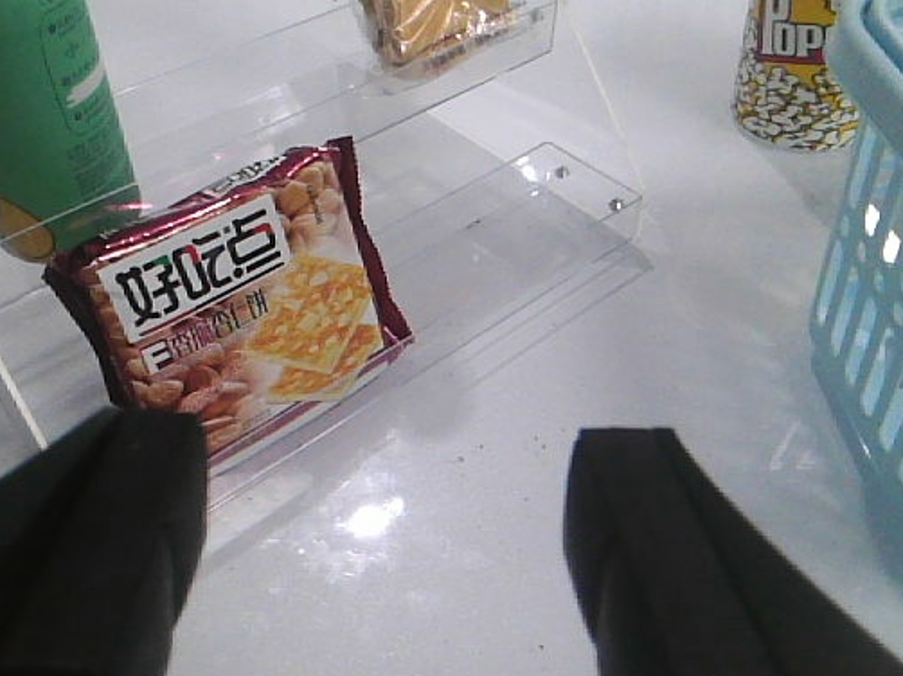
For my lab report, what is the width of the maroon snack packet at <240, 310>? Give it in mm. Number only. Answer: 137
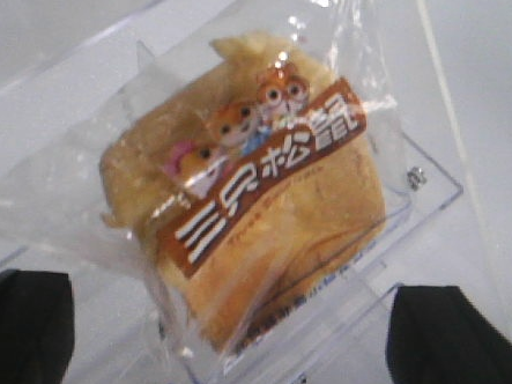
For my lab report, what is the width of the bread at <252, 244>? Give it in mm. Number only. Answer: 68
